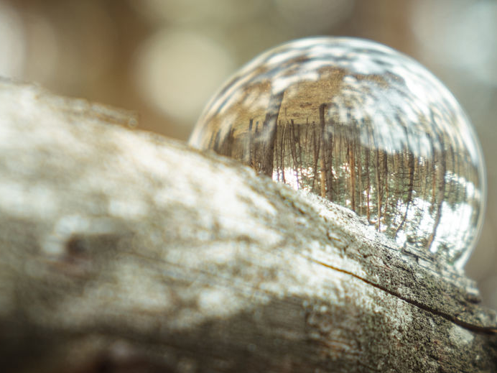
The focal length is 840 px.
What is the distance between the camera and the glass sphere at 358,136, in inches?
8.6 in from the camera.
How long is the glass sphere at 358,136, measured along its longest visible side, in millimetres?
I'd put the glass sphere at 358,136 at 75 mm.
